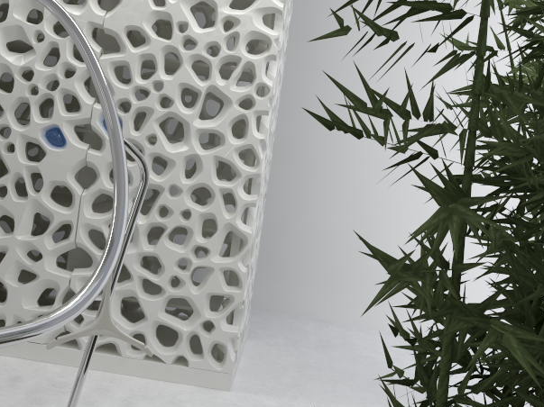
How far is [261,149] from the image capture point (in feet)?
14.9

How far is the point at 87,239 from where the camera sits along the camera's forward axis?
15.1 feet

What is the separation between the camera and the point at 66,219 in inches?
180

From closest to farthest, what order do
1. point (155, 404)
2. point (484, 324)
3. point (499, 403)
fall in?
point (484, 324) < point (499, 403) < point (155, 404)

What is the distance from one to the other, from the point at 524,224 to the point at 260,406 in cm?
284

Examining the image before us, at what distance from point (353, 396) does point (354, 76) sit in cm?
289

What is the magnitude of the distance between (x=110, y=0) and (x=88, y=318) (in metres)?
1.94

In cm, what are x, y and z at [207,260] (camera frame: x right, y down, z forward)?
(-36, 32, 455)

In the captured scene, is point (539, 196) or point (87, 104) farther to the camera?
point (87, 104)

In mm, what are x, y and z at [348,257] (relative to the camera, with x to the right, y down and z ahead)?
(645, 459, 6790)

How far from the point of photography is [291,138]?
6737mm

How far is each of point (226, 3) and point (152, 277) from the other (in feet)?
5.31

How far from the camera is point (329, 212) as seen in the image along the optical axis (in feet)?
22.2

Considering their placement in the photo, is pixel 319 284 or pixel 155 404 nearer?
pixel 155 404

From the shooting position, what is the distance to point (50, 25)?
4.53 m

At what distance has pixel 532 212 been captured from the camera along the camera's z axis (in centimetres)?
245

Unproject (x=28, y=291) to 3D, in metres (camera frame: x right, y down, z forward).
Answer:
(-1.41, 0.51, 4.61)

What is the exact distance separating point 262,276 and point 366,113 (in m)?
5.36

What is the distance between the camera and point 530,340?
1853 mm

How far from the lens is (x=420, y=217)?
6737mm

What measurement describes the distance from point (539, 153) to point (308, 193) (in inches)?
199

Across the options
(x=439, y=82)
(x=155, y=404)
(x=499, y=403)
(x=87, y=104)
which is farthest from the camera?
(x=439, y=82)
